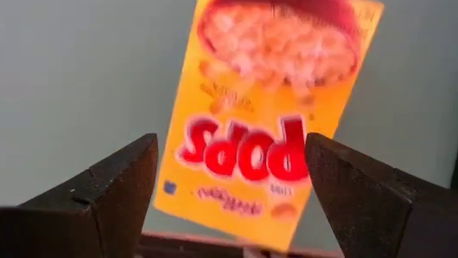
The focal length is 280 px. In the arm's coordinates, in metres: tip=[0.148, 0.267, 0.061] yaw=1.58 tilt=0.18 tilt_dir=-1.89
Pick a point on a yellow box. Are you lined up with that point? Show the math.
Yellow box: at (270, 102)
Spot straight below the gripper: (243, 128)
Error right in the image ~ 0.011 m
Error up in the image ~ 0.013 m
Image right, in the arm's axes = (cos(yaw), sin(yaw)) = (cos(1.58), sin(1.58)) = (-0.009, 1.000)
Image up, in the arm's axes = (-sin(yaw), cos(yaw)) = (-1.000, -0.009)
Move = error right * image right + error up * image up = 0.011 * (-0.009, 1.000) + 0.013 * (-1.000, -0.009) = (-0.013, 0.011) m
Goal = tip + move = (0.148, 0.267) + (-0.013, 0.011) = (0.135, 0.278) m
Distance to move = sqrt((-0.013)**2 + 0.011**2) = 0.017 m
Lined up (within 0.02 m)? 0.017 < 0.02, so yes
